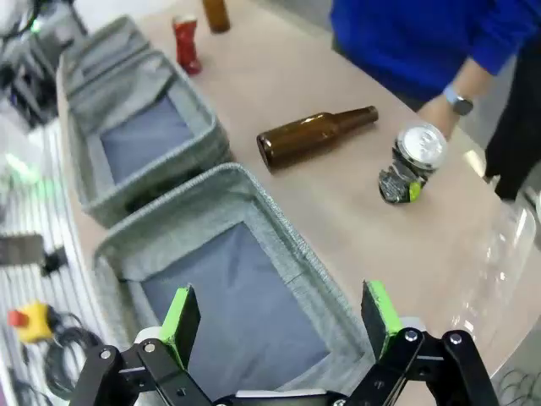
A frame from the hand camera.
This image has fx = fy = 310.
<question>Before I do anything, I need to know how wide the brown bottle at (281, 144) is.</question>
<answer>4.6 centimeters</answer>
